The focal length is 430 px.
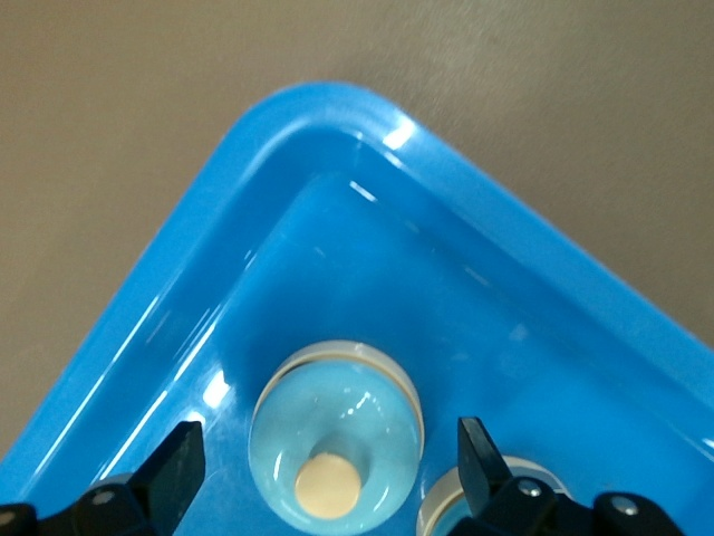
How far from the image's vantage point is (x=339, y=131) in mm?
131

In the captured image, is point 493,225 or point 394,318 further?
point 394,318

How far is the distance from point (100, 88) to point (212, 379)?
0.393ft

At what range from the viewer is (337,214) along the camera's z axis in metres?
0.162

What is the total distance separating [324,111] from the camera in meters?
0.130

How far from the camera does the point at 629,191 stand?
159 mm

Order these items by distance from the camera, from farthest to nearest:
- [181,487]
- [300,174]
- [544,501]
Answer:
[300,174] → [181,487] → [544,501]

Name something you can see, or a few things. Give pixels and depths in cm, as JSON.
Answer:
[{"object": "cream button", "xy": [328, 486], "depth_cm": 13.3}]

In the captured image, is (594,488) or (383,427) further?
(594,488)

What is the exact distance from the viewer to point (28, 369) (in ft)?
0.581

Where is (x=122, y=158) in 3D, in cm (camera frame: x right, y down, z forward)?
(-9.2, -4.3, 16.6)

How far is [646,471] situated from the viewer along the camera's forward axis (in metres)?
0.165

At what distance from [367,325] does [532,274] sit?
0.063m

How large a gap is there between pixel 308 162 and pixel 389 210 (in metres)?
0.035

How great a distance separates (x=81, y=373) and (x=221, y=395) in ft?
0.167

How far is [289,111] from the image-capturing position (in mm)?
130

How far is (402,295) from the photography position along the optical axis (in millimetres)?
164

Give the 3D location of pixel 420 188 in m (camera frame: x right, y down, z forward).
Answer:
(0.019, -0.025, 0.135)
